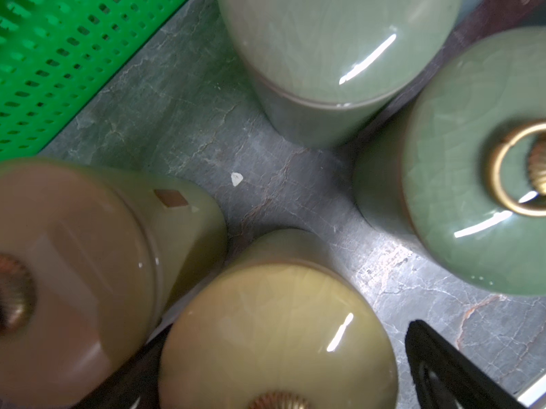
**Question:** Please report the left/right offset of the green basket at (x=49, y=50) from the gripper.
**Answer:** Left by 11.8 cm.

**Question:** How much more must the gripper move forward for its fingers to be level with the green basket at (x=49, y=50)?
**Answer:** 6.7 cm.

